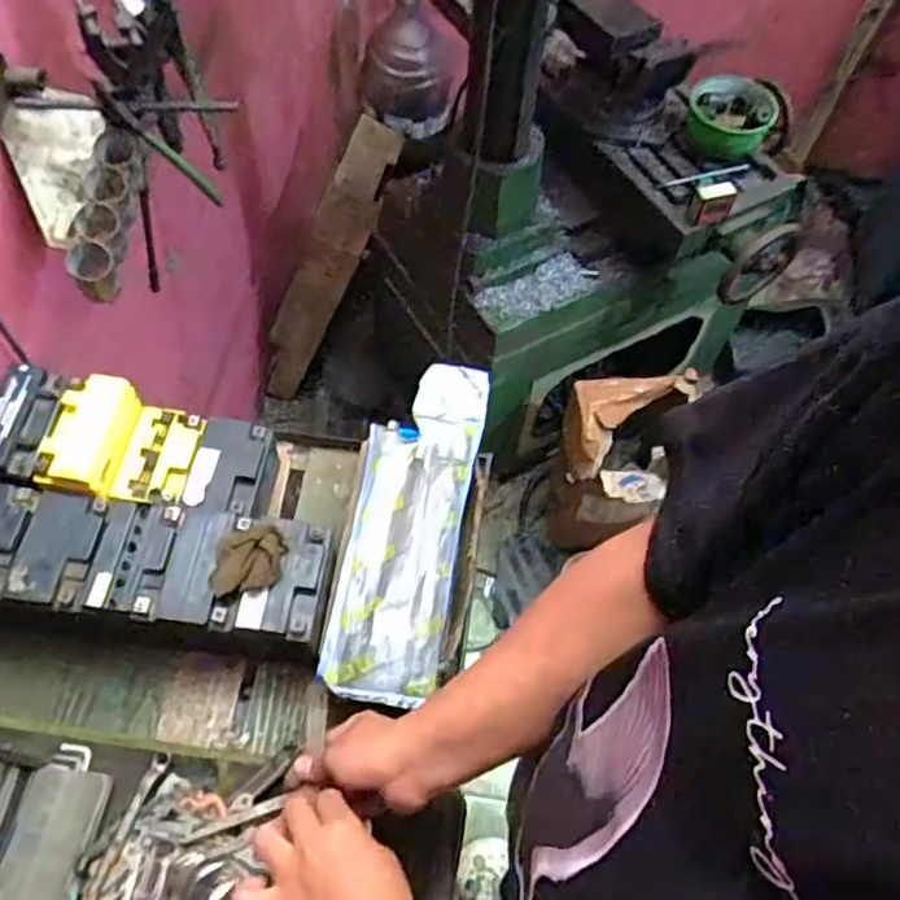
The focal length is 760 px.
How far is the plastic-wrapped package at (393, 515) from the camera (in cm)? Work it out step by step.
Edge pixels: (432, 364), (373, 702)
Actual span ≈ 34.9 cm
Span in the image = √((432 − 373)² + (702 − 364)²) = 343 px
Distance = focal length × actual span / span in the image = 760 × 34.9 / 343 = 77.3 cm
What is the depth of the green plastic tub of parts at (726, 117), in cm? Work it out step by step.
Edge pixels: (686, 116), (779, 116)
Actual span ≈ 14.9 cm
Span in the image = 779 − 686 = 93 px
Distance = focal length × actual span / span in the image = 760 × 14.9 / 93 = 121.8 cm
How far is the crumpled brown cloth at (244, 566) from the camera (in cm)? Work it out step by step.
Edge pixels: (254, 523), (254, 593)
Actual span ≈ 6.4 cm
Span in the image = 593 − 523 = 70 px
Distance = focal length × actual span / span in the image = 760 × 6.4 / 70 = 69.5 cm
